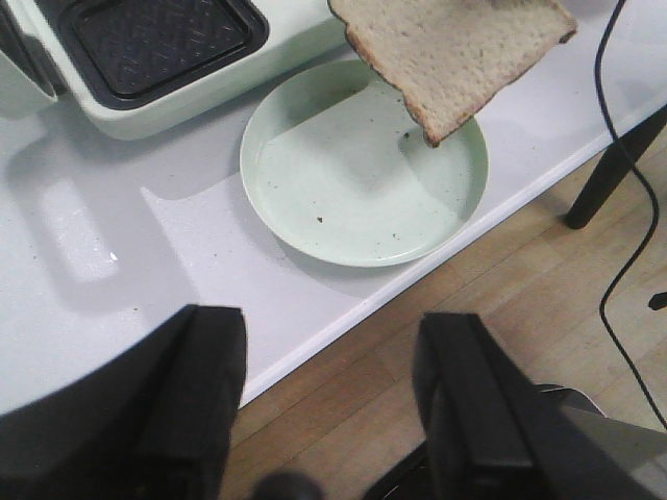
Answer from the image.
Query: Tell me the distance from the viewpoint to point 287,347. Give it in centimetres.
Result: 33.9 centimetres
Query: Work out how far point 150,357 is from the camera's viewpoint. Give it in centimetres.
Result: 8.9 centimetres
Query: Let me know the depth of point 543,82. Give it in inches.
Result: 17.3 inches
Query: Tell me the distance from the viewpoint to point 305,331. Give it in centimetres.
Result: 34.3 centimetres
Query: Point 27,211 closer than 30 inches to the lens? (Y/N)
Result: Y
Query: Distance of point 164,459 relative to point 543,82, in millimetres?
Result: 445 millimetres
